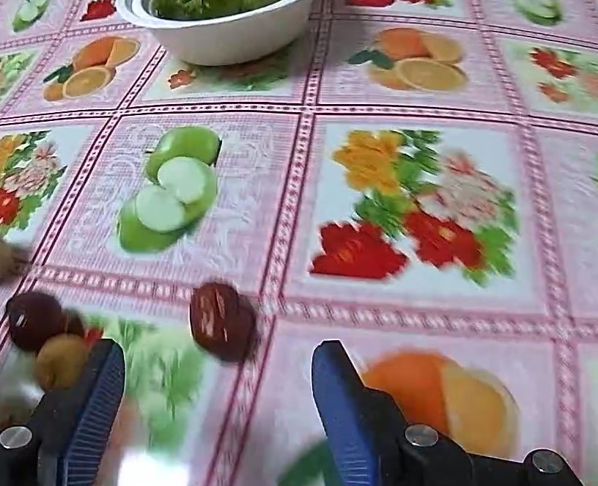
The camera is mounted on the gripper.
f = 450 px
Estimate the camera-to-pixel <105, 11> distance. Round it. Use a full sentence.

Seen from the camera, pixel <105, 11> lies at a depth of 35 cm.

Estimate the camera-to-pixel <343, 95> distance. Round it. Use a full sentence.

Seen from the camera, pixel <343, 95> lies at a depth of 25 cm.

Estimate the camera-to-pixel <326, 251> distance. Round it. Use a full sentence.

Seen from the camera, pixel <326, 251> lies at a depth of 19 cm.

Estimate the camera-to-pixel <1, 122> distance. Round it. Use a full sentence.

Seen from the camera, pixel <1, 122> lies at a depth of 28 cm.

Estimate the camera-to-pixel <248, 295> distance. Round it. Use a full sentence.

Seen from the camera, pixel <248, 295> lies at a depth of 18 cm.

